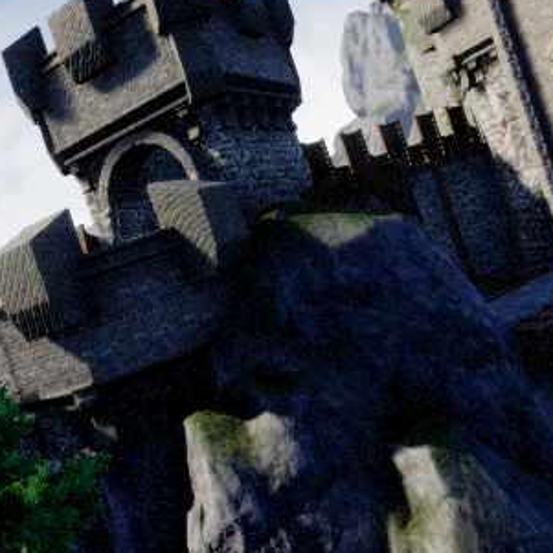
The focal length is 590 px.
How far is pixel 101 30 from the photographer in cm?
1438

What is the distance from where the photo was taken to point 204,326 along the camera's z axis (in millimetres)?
12239

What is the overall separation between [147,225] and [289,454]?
360 inches

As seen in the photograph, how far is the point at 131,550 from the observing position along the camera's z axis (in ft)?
37.1

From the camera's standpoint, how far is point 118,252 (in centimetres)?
1172

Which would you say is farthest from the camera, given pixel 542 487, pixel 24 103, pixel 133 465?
pixel 24 103

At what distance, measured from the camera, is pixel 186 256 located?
474 inches

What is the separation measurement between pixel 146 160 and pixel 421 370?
1073 cm

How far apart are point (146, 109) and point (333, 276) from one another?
640cm

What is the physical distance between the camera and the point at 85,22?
14169mm

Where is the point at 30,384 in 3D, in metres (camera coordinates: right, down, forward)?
(-5.36, 2.33, 12.30)

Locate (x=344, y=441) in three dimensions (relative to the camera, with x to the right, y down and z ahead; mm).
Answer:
(1168, 2971, 10814)

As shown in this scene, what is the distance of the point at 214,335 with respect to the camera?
1229 centimetres

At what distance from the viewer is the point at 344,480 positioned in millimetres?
10474

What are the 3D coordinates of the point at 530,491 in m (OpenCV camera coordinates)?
(4.33, 3.72, 10.70)

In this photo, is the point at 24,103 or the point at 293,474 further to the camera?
the point at 24,103

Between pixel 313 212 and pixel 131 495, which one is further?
pixel 313 212

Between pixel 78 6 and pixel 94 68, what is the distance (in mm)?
1512

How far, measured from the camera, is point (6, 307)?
36.7ft

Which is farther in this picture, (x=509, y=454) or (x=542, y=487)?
(x=509, y=454)

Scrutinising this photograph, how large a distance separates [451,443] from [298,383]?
283 centimetres

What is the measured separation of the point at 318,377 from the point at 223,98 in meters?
7.36

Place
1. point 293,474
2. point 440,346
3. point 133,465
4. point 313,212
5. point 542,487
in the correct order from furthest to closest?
point 313,212 → point 440,346 → point 133,465 → point 542,487 → point 293,474
